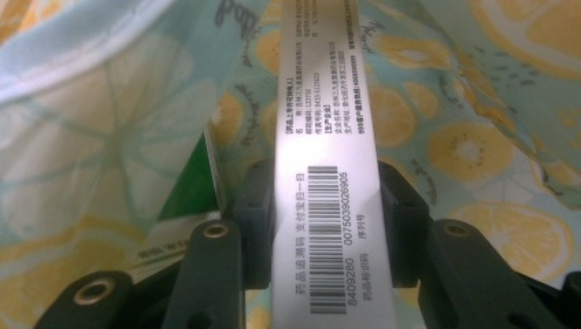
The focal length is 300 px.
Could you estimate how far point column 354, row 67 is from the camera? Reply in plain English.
Estimated at 88 mm.
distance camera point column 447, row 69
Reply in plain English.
Depth: 212 mm.
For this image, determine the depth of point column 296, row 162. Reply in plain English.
Close to 77 mm.
